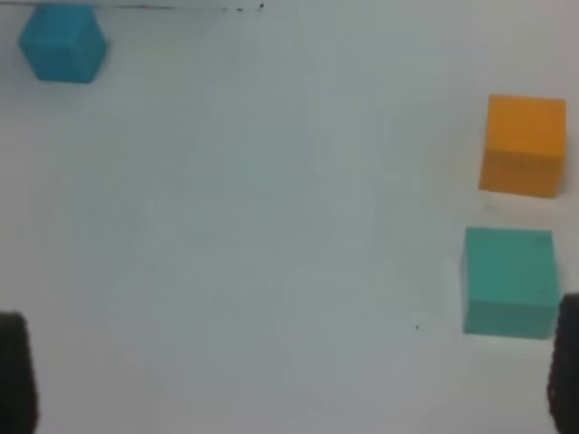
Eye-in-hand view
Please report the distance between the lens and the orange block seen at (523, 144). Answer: roughly 39 cm
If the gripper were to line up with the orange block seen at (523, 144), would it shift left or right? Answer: right
